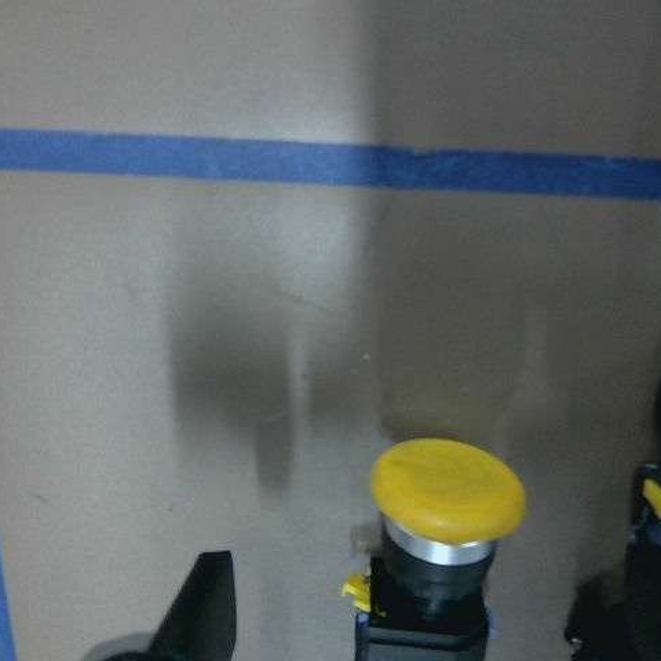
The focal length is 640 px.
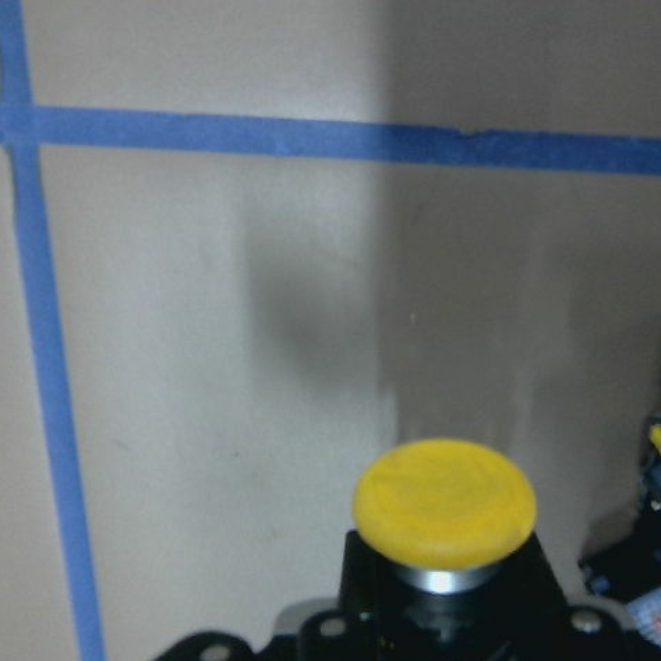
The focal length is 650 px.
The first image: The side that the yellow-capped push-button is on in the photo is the right.
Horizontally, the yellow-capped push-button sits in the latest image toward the right.
